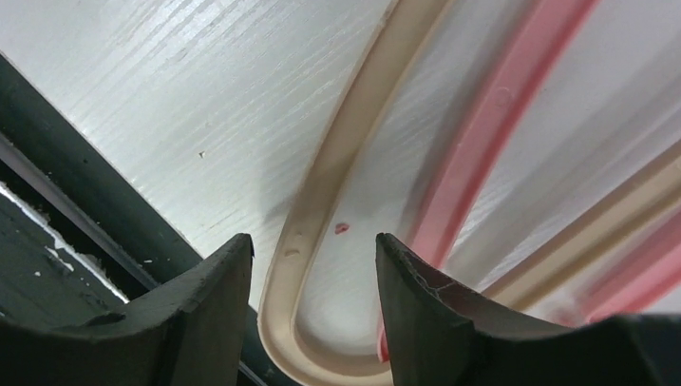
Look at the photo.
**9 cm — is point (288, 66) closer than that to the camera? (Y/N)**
N

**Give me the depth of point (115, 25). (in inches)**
5.3 in

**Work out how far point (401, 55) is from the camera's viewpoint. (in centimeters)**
13.7 cm

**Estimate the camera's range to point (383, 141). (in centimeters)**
15.0 cm

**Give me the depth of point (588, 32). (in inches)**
5.3 in

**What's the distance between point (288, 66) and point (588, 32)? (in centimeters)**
9.7 cm

